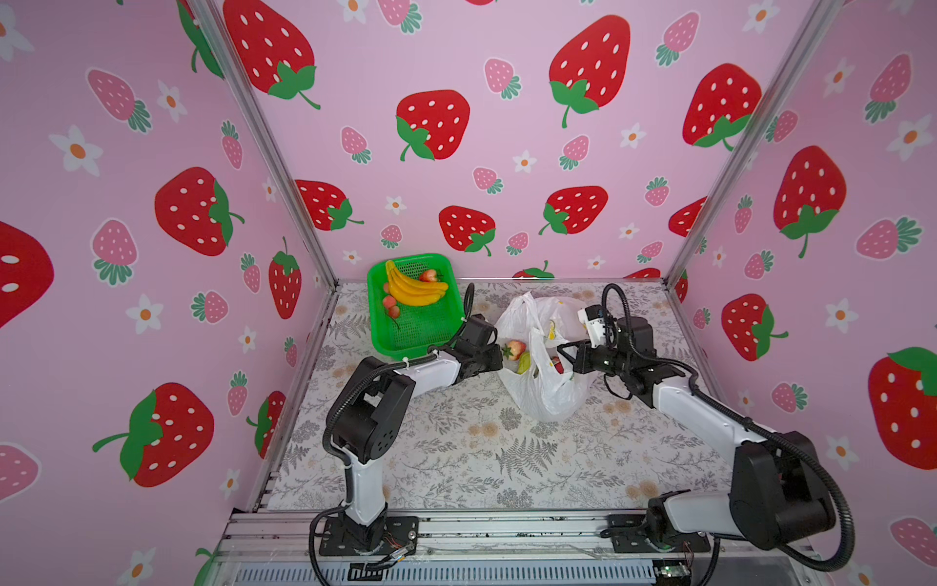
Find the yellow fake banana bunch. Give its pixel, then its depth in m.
(407, 289), 1.167 m
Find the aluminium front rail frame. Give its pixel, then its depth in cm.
(262, 548), 74.3 cm
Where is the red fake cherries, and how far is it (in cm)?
(392, 310), 112.1 cm
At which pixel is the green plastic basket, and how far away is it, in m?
(414, 306), 1.146 m
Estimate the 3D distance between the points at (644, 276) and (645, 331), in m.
0.69
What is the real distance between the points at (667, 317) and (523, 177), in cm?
63.8
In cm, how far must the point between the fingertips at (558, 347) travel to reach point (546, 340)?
4.3
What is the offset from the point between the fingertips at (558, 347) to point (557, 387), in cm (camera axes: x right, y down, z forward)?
-0.8, 8.9, -3.3
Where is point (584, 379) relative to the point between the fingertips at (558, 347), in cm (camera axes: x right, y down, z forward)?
6.6, 7.6, 0.3
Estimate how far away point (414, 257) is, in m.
1.18
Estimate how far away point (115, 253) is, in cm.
53.8
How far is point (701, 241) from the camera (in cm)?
111.8
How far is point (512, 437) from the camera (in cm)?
89.7
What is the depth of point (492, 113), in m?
0.86
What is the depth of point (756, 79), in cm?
81.1
